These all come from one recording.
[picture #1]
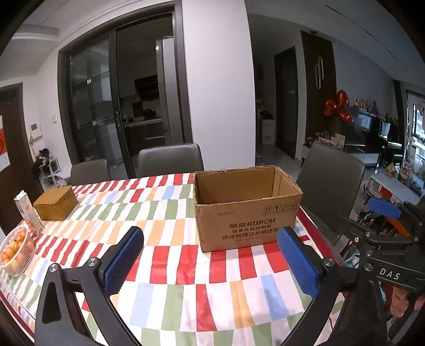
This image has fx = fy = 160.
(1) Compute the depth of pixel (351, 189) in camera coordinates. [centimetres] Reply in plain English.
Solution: Around 52.1 centimetres.
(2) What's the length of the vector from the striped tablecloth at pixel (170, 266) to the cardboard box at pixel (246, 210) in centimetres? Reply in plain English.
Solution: Roughly 21.8 centimetres.
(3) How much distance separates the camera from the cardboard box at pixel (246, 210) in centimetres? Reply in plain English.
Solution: Close to 30.5 centimetres.
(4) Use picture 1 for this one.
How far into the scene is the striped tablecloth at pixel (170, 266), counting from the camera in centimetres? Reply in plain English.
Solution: 33.4 centimetres from the camera.
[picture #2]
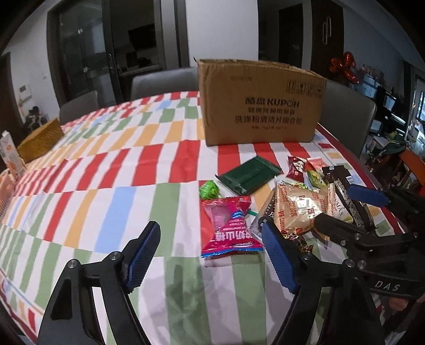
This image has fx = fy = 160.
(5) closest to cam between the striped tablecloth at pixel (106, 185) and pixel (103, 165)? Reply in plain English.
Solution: The striped tablecloth at pixel (106, 185) is the nearer one.
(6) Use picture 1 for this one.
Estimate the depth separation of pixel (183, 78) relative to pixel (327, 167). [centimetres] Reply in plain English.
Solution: It's 51.6 centimetres farther away.
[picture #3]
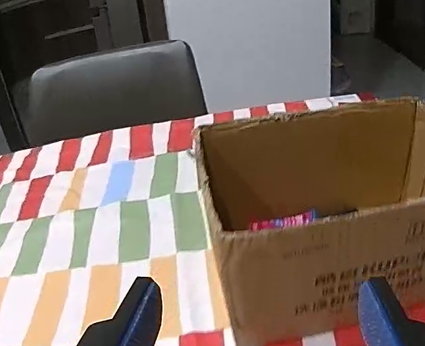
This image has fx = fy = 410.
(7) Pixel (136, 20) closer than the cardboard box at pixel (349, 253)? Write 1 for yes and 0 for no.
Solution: 0
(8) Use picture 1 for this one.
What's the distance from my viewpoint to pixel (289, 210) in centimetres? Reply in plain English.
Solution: It's about 31.8 centimetres away.
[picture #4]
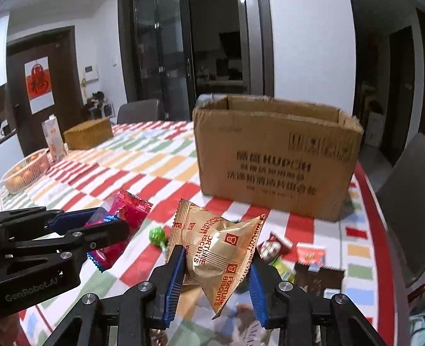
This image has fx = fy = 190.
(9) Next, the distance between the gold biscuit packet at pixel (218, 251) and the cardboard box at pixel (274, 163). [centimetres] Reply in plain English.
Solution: 17.4 centimetres or so.
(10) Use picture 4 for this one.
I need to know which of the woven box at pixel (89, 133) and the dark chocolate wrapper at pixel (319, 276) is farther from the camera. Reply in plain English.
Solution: The woven box, by depth.
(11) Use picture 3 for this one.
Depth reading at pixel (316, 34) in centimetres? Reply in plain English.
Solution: Roughly 138.4 centimetres from the viewpoint.
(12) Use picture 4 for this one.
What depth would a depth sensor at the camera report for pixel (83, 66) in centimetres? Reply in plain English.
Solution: 171.7 centimetres from the camera.
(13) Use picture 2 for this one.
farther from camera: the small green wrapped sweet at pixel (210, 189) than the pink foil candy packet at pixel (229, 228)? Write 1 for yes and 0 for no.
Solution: 1
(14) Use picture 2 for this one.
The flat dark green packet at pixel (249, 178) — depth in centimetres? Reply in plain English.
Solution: The depth is 21.6 centimetres.
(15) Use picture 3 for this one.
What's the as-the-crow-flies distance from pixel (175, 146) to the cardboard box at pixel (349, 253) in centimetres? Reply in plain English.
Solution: approx 41.2 centimetres
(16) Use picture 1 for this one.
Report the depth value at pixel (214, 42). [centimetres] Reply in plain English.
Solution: About 101.6 centimetres from the camera.
